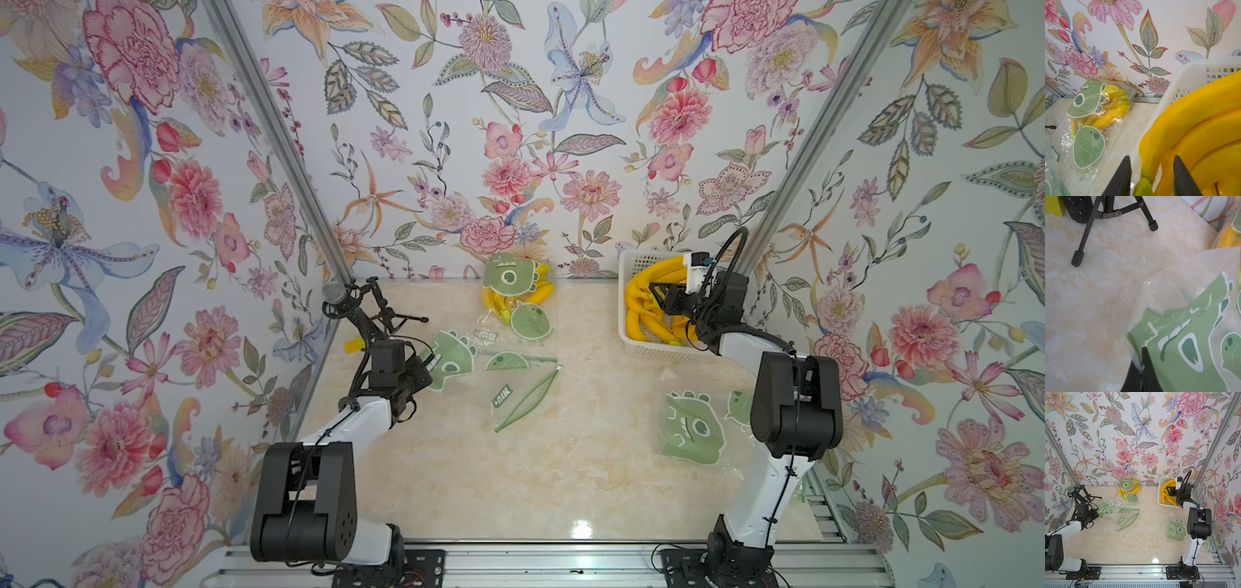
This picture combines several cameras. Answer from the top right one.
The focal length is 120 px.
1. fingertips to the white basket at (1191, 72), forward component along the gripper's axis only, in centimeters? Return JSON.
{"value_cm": 19.2}
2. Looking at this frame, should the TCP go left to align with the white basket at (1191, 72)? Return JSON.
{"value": false}
